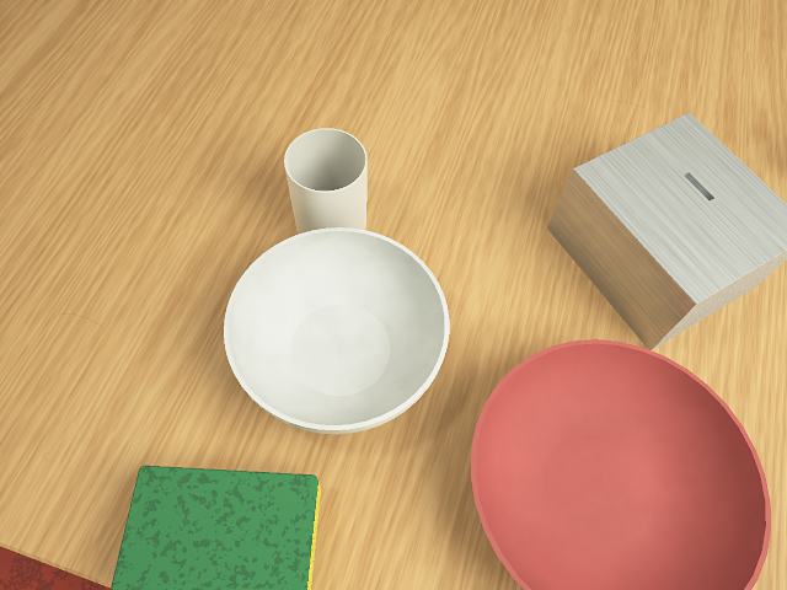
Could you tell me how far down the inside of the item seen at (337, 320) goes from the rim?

About 4.5 cm.

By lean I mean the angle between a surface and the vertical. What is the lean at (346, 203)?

About 0°.

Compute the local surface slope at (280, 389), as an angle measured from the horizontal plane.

About 37°.

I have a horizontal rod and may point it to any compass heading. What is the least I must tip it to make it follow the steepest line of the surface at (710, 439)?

About 49°.

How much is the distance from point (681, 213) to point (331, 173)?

About 25.5 cm.

